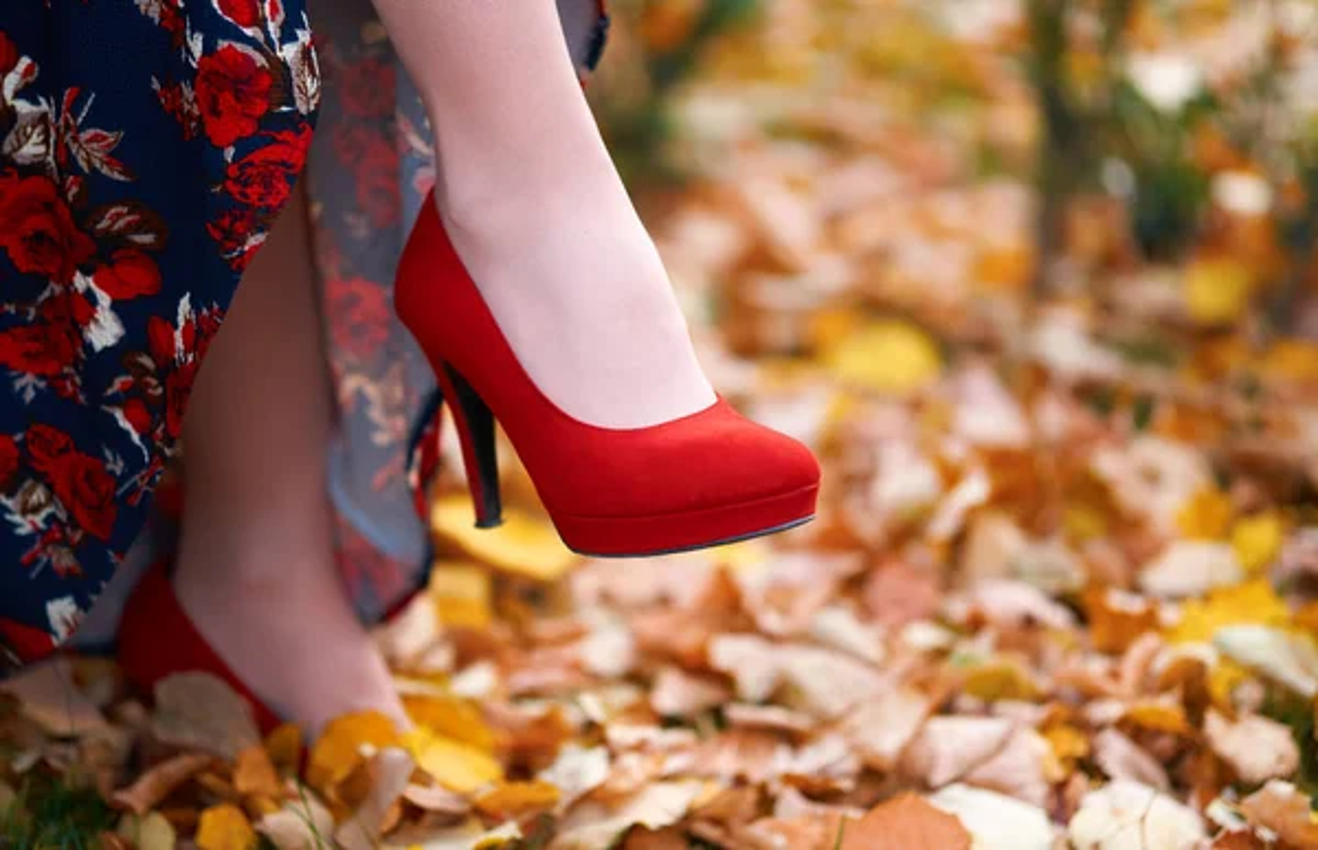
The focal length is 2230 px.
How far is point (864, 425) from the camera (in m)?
1.593
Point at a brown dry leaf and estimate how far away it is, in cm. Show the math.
Position in the image: (954, 747)
Opposite edges: (901, 767), (1013, 725)
Size in the image = sqrt((1013 - 901)^2 + (767 - 725)^2) = 120 px
Real size: about 5.9 cm
Depth = focal length * real size / size in the image = 2230 * 5.9 / 120 = 109.6 cm
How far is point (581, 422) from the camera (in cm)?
98.1
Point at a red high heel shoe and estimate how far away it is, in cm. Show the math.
Position in the image: (592, 460)
Opposite edges: (398, 315), (780, 530)
Size in the image = sqrt((780 - 398)^2 + (530 - 315)^2) = 438 px
Real size: about 19.0 cm
Depth = focal length * real size / size in the image = 2230 * 19.0 / 438 = 96.7 cm
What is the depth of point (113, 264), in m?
0.999
